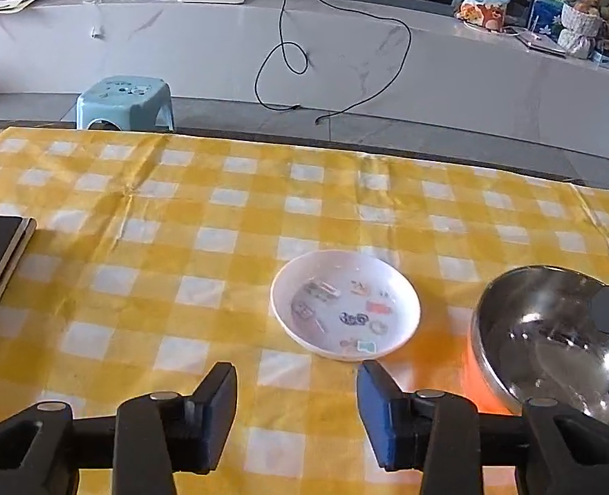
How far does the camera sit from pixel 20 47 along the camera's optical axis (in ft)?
4.455

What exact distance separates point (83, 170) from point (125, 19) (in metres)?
1.115

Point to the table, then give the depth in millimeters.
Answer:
[173,204], 409 millimeters

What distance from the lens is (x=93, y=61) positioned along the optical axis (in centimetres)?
139.6

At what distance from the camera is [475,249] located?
405 millimetres

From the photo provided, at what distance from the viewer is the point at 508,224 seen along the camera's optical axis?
0.442m

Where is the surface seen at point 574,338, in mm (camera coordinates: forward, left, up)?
(273, -160, -53)

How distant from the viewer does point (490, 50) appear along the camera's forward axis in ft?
4.463

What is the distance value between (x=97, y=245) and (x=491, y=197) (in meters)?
0.354

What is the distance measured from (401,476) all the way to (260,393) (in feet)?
0.297

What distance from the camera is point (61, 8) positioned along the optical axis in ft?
4.261

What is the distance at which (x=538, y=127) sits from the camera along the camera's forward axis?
1.493 metres

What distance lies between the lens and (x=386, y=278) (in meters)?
0.357

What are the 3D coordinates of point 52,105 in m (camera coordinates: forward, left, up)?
(1.403, 0.769, 0.435)

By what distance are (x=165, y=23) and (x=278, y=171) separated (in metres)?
1.107

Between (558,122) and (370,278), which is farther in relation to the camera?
(558,122)

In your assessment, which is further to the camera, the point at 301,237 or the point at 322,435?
the point at 301,237

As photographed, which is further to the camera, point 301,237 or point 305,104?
point 305,104
